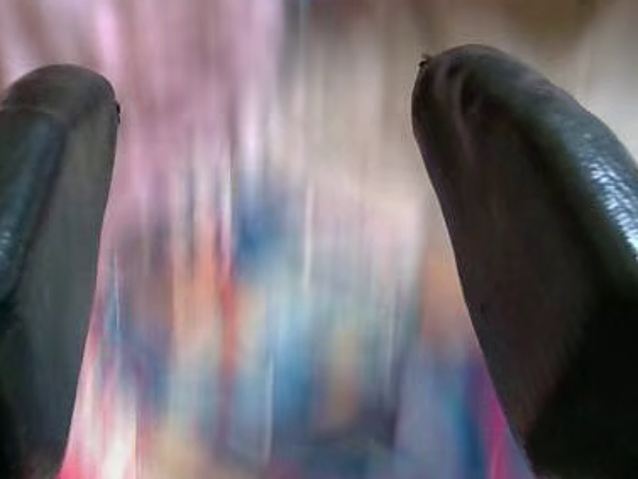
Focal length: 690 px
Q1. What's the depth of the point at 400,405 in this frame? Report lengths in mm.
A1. 222 millimetres

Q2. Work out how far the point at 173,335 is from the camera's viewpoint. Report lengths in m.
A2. 0.250 metres

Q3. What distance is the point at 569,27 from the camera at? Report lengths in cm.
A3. 30.5 centimetres

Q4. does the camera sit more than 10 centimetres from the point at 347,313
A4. Yes

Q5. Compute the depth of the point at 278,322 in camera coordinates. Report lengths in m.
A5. 0.246 metres

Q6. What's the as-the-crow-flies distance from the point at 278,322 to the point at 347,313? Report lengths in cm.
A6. 2.5 centimetres

